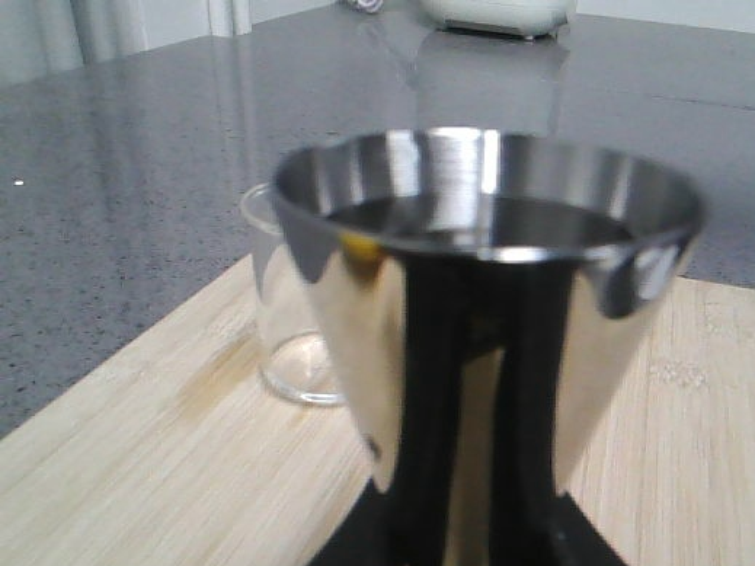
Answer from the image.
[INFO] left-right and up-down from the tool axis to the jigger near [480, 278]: 1 mm right / 55 mm up
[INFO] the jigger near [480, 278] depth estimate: 57 mm
